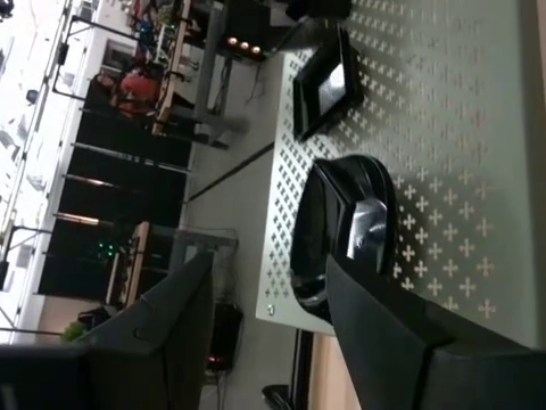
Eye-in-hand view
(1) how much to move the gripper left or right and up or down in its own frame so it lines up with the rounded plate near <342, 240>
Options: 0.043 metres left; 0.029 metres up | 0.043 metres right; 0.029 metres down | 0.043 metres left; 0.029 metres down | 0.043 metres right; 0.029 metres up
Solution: 0.043 metres right; 0.029 metres down
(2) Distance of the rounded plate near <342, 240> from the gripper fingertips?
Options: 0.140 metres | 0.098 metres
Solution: 0.098 metres
